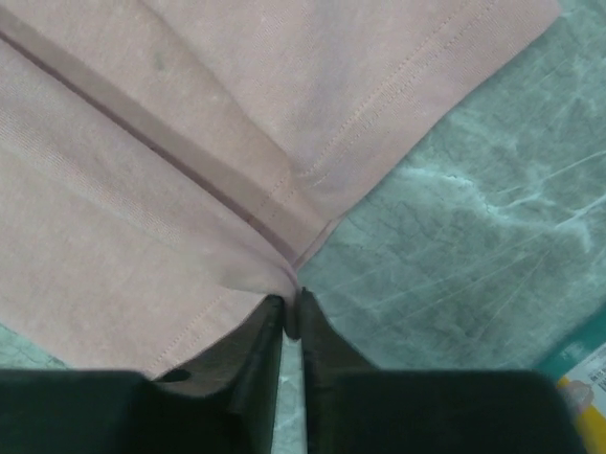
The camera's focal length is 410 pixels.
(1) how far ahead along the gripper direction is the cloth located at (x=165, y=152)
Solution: about 45 mm
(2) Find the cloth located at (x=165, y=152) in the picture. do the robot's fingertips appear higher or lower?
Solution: lower
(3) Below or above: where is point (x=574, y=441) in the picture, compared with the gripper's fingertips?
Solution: below
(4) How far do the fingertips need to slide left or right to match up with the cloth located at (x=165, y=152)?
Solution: left by 47 mm
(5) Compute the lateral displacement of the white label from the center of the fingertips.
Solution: right by 138 mm
